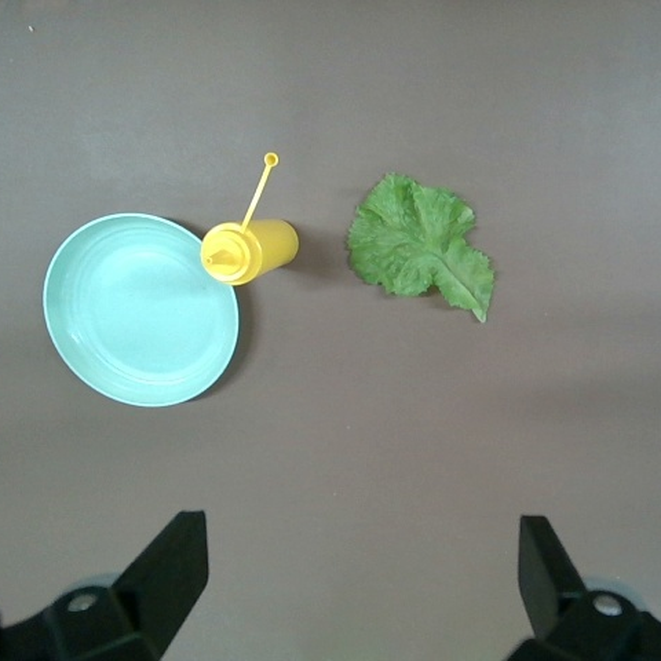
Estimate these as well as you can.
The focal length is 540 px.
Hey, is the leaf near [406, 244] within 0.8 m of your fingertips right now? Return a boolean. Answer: True
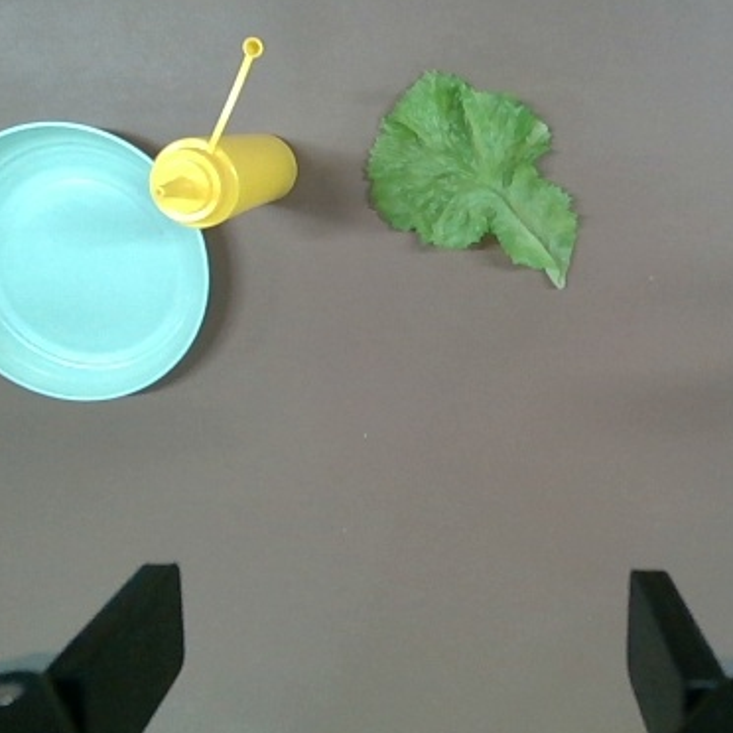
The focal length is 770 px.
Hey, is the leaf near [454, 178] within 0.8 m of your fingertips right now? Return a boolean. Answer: True
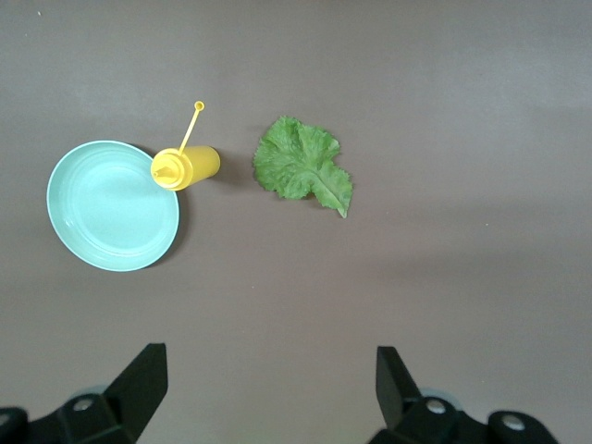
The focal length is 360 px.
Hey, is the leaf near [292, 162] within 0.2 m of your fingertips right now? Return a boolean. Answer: False
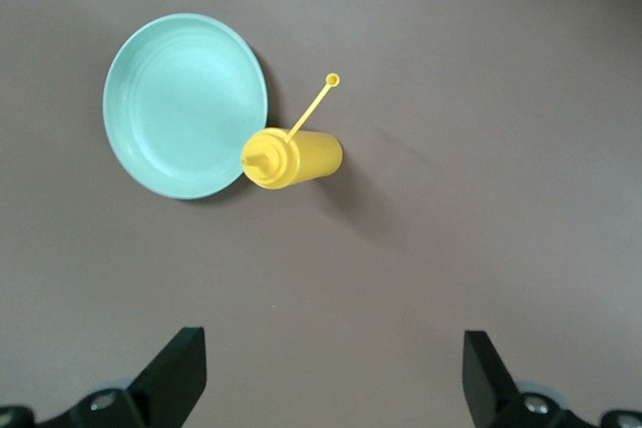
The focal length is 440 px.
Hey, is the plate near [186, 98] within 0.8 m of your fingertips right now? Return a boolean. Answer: True
